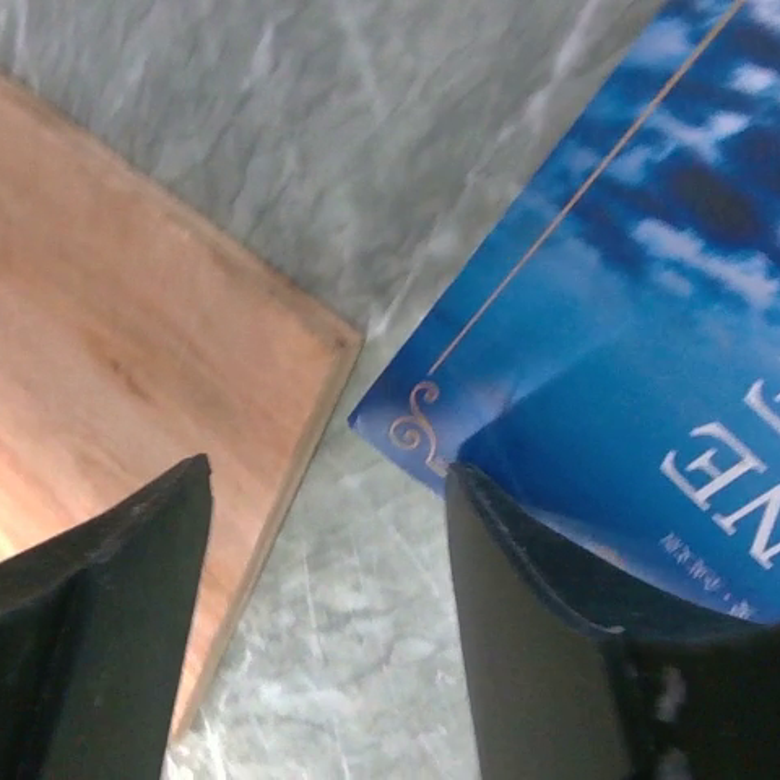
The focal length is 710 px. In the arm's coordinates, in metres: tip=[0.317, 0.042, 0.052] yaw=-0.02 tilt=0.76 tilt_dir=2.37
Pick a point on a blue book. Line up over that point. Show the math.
Blue book: at (758, 293)
Spot straight below the gripper: (367, 448)
Error right in the picture ~ 0.071 m
Error up in the picture ~ 0.046 m
Picture right, in the arm's axes = (cos(yaw), sin(yaw)) = (cos(-0.02), sin(-0.02)) = (1.000, -0.020)
Picture up, in the arm's axes = (-sin(yaw), cos(yaw)) = (0.020, 1.000)
Move = error right * picture right + error up * picture up = 0.071 * (1.000, -0.020) + 0.046 * (0.020, 1.000) = (0.072, 0.045) m
Target = tip + move = (0.317, 0.042) + (0.072, 0.045) = (0.389, 0.087) m
Length of the move = sqrt(0.072**2 + 0.045**2) = 0.085 m
Lined up before moving (within 0.02 m)? 0.085 >= 0.02, so no
